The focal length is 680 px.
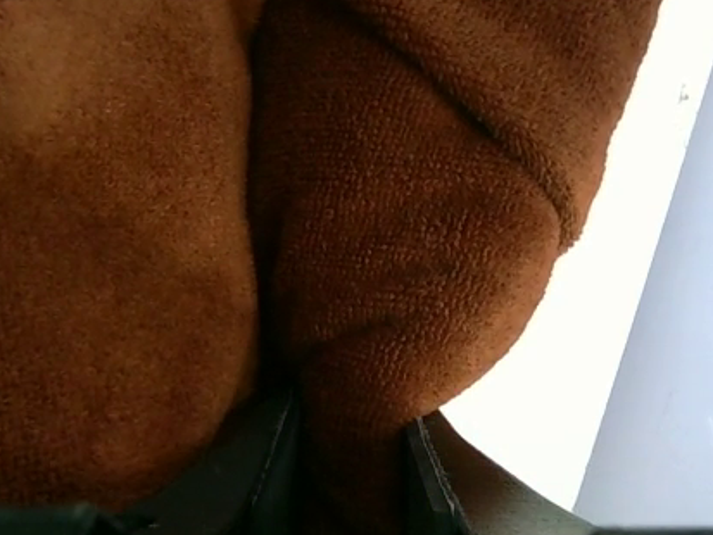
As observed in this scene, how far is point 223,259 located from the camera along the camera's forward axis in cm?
11.7

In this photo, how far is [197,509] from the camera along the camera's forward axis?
0.255 feet

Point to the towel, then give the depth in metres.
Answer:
(104, 151), 0.100 metres

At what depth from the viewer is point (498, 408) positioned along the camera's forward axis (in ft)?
1.116

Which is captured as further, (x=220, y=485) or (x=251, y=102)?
(x=251, y=102)

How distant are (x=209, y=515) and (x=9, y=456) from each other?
30 millimetres

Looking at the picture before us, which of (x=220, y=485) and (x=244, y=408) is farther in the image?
(x=244, y=408)

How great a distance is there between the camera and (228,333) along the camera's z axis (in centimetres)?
11.7

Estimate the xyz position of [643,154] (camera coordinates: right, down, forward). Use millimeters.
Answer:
(212, -83, 506)

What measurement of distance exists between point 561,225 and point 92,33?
85mm

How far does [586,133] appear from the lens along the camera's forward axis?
125 mm

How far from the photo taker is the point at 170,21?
0.358 ft

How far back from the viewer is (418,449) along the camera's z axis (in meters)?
0.103

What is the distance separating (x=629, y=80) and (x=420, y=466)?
0.275 feet

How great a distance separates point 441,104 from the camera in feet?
0.393

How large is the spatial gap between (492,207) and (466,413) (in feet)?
0.672

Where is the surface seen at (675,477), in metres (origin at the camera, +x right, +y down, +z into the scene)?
(0.285, 0.187, 0.590)

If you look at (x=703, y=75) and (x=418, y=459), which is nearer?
(x=418, y=459)
